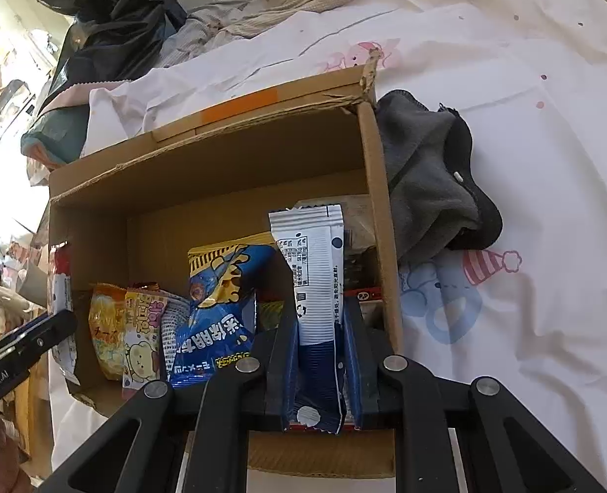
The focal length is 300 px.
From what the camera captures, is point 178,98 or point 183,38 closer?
point 178,98

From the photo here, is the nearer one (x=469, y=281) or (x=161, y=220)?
(x=469, y=281)

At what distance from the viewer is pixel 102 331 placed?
0.216m

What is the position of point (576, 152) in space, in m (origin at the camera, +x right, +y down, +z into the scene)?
(0.251, -0.083, 0.184)

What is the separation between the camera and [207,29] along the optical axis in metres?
0.822

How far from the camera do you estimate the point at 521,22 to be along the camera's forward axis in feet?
0.989

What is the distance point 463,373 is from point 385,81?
1.128ft

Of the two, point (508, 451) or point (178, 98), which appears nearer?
point (508, 451)

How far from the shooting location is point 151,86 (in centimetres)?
51.6

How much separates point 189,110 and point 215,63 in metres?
0.215

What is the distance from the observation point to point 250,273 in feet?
0.577

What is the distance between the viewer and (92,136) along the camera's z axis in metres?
0.442

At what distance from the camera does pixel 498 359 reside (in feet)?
0.572

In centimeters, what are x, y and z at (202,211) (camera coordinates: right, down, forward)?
(-9.1, -3.1, 26.0)

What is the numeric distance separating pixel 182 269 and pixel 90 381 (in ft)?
0.498

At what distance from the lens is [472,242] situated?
20.7 cm

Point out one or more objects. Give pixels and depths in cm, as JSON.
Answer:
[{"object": "orange bag", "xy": [107, 326], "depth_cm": 21.8}]

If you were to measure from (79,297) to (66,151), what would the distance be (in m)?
0.394
